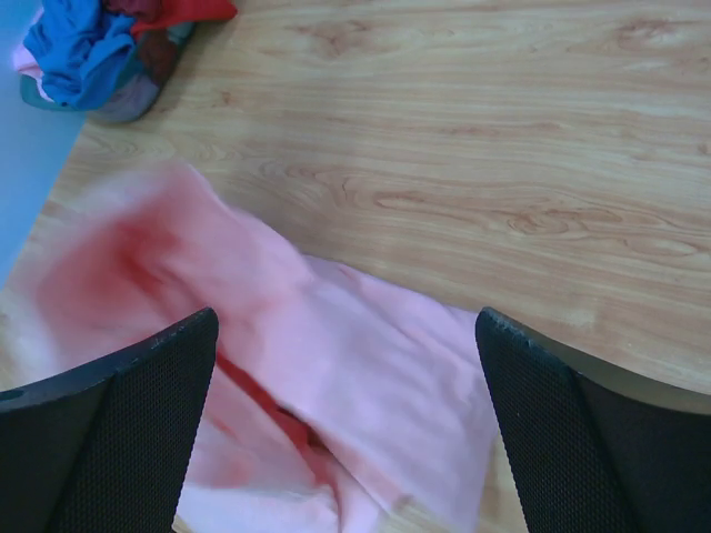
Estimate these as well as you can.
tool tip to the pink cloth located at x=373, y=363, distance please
Looks like 21.6 centimetres.
